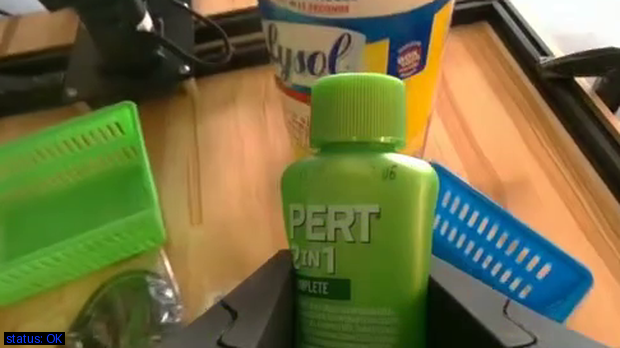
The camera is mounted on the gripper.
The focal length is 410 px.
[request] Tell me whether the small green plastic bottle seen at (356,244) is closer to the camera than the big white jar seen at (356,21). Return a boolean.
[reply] true
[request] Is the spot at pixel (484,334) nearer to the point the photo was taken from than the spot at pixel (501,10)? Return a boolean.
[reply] true
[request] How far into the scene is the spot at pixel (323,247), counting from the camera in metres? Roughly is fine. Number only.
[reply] 0.08
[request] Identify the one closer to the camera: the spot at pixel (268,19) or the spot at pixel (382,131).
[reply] spot at pixel (382,131)
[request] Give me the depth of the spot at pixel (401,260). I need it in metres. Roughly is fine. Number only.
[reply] 0.08
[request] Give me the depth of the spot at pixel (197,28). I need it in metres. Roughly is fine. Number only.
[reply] 0.42
